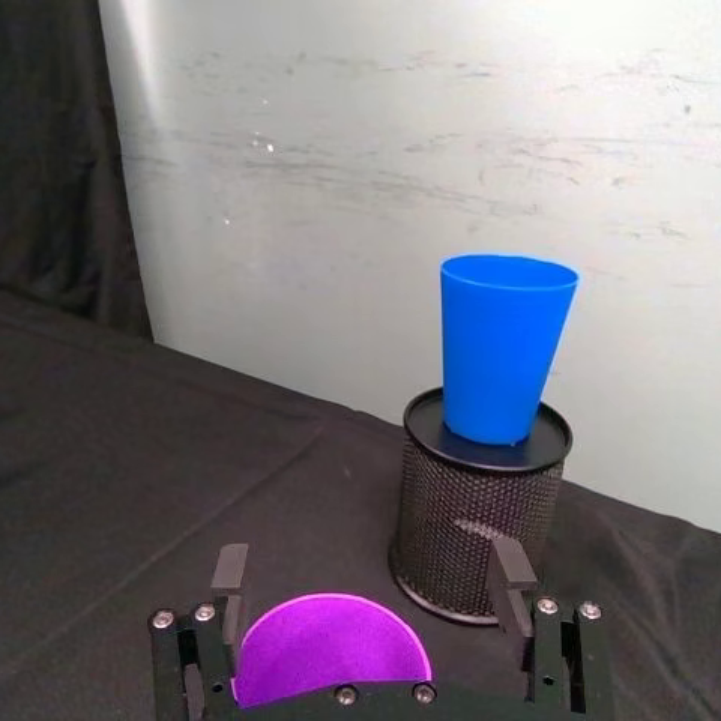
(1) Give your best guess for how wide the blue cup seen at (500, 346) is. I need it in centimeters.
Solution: 5.2
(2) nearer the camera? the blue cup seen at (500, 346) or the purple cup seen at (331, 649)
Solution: purple cup
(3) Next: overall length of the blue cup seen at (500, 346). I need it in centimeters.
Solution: 9.8
